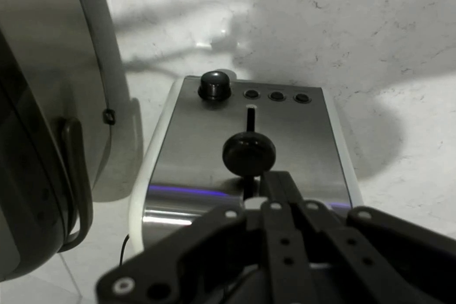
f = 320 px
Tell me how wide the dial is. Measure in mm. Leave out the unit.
27

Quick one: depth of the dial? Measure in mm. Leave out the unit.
270

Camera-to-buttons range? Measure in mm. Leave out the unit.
283

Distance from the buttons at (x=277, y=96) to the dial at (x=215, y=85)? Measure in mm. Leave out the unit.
57

